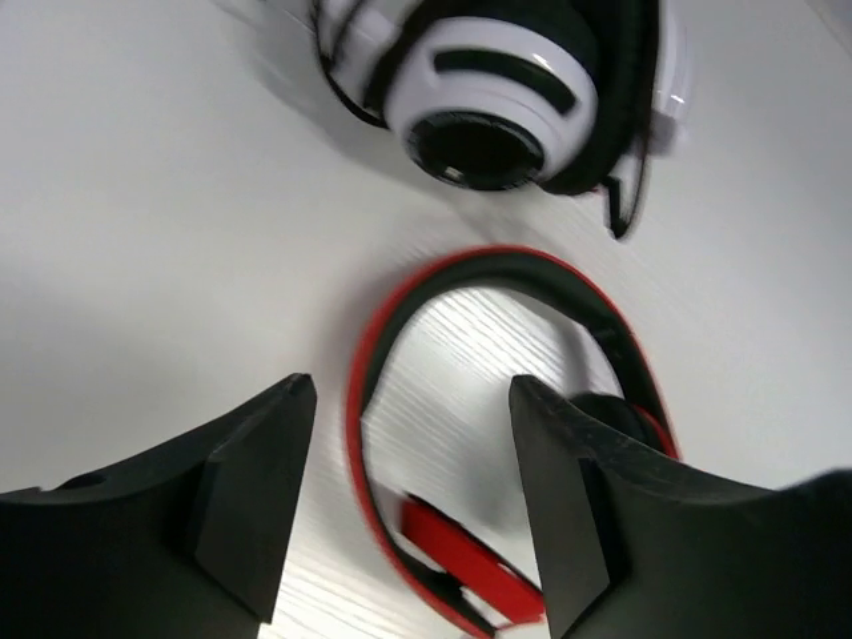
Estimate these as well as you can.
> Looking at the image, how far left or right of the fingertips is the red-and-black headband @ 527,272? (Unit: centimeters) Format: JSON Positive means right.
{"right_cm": 5.9}
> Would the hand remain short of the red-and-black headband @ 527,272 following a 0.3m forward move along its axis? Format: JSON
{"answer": false}
